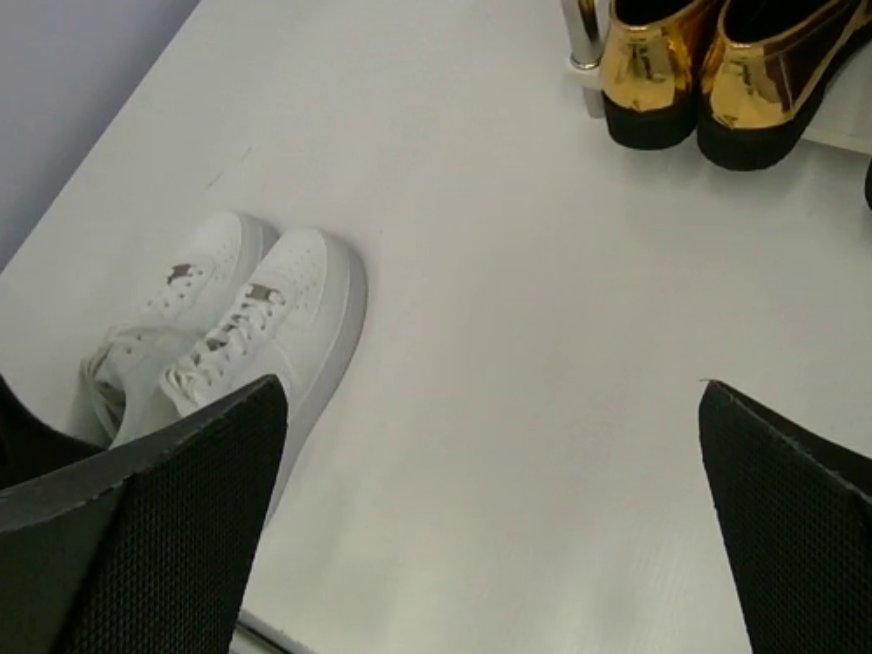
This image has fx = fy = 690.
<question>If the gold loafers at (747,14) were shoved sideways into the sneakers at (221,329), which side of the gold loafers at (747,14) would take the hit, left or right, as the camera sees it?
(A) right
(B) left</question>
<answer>B</answer>
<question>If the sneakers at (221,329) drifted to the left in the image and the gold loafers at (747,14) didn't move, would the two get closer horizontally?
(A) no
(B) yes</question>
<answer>A</answer>
